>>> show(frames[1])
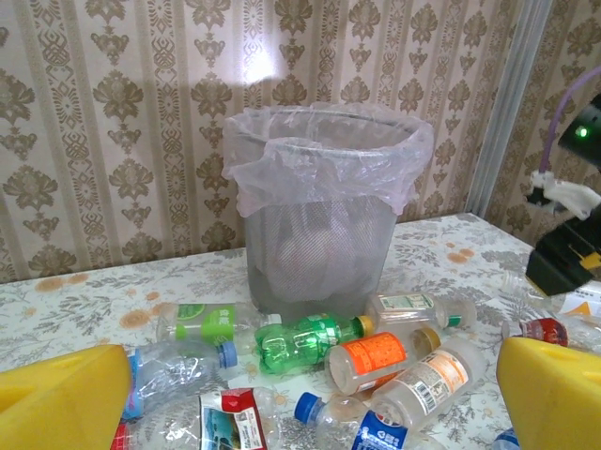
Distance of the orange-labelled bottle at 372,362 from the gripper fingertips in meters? ~0.363 m
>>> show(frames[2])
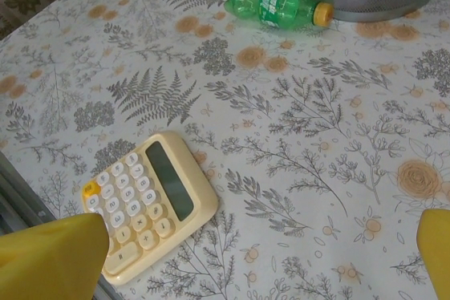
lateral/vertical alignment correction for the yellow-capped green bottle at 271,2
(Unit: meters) right: 0.019 m, up: 0.022 m
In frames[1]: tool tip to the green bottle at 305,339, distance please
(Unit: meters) ~0.380 m
